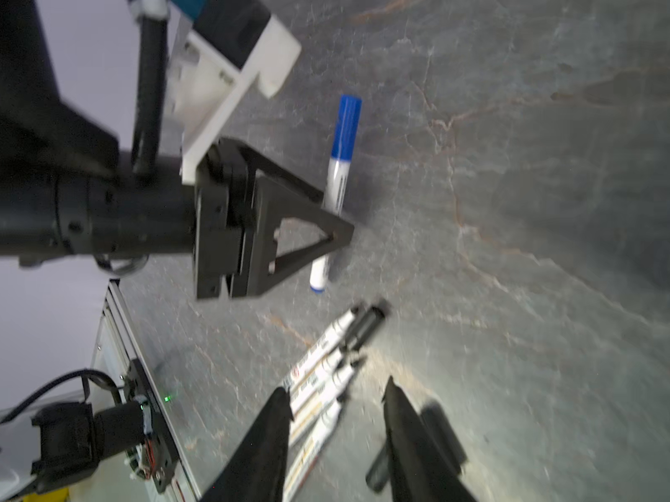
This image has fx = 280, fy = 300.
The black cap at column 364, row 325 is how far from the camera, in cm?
20.9 cm
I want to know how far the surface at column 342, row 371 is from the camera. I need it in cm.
22.0 cm
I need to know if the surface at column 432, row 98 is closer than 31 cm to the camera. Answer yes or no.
yes
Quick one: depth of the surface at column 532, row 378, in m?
0.153 m
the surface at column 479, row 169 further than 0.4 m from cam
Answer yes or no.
no
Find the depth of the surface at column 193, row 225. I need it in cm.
15.9 cm
